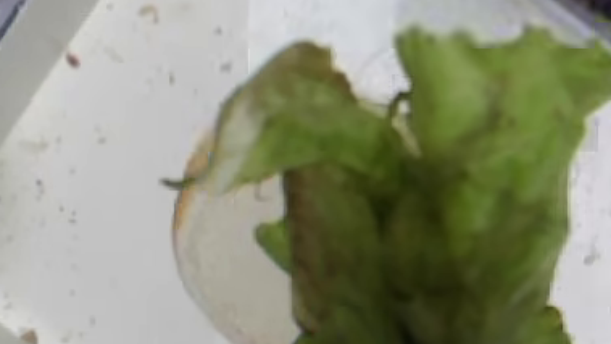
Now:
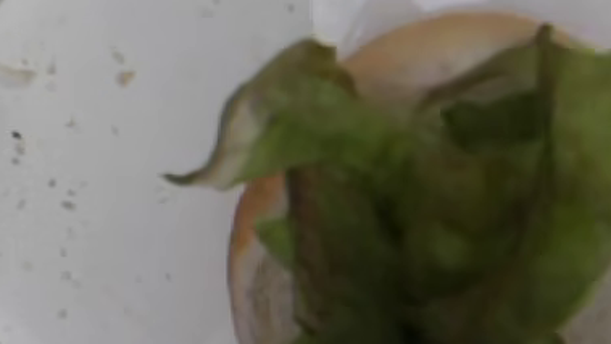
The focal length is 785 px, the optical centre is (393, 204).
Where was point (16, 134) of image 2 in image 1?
[38, 181]
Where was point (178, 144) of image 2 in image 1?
[137, 176]
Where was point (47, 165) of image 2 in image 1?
[58, 198]
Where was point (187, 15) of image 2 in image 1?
[137, 101]
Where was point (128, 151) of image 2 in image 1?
[107, 183]
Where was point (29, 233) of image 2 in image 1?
[48, 243]
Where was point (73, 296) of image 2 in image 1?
[77, 280]
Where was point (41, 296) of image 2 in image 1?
[57, 283]
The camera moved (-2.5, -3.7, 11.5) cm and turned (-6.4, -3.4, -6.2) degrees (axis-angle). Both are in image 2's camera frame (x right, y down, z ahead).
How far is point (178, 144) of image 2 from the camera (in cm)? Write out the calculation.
In image 1: (137, 176)
Lens distortion: small
Without the rotation = (137, 176) rotated by (6.4, 3.4, 6.2) degrees = (194, 64)
Disparity in y = 64 - 144 = -80 px
Pixels from centre = 64 - 204 = -140 px
Depth = (focal length * move down - pixels from centre * move ahead) / disparity = (785 * (-3.7) - (-140) * 11.5) / (-80) = (-2904.5 - (-1610)) / (-80) = -1294.5 / (-80) = 16.2 cm
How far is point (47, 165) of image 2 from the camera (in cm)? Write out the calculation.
In image 1: (58, 198)
Lens distortion: small
Without the rotation = (58, 198) rotated by (6.4, 3.4, 6.2) degrees = (116, 78)
Disparity in y = 78 - 165 = -87 px
Pixels from centre = 78 - 204 = -126 px
Depth = (focal length * move down - pixels from centre * move ahead) / disparity = (785 * (-3.7) - (-126) * 11.5) / (-87) = (-2904.5 - (-1449)) / (-87) = -1455.5 / (-87) = 16.7 cm
